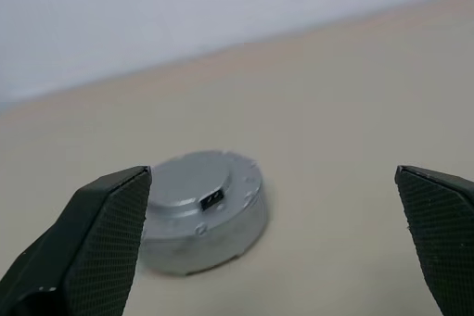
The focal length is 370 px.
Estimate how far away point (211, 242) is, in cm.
18.1
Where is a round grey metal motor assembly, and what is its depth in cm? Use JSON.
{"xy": [208, 215], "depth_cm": 18.6}
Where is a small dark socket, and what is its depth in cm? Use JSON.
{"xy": [216, 196], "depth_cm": 19.2}
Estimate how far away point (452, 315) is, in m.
0.08
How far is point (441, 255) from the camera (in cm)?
8.0
